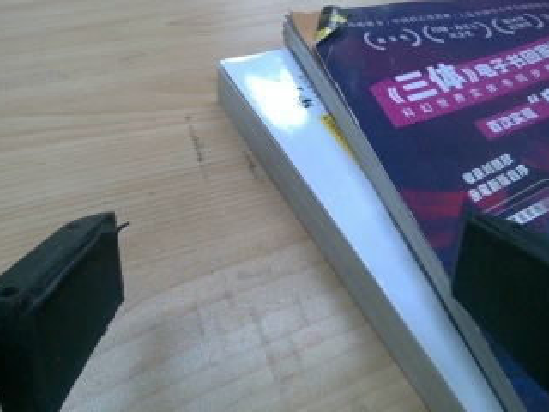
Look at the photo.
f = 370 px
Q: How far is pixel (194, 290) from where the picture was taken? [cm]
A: 13.2 cm.
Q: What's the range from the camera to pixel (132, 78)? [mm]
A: 189 mm.
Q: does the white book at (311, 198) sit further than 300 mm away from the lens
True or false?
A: False.
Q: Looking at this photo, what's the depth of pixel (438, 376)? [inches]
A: 4.3 in.
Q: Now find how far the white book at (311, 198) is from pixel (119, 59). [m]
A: 0.137 m.
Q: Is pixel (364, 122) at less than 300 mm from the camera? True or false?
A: True.
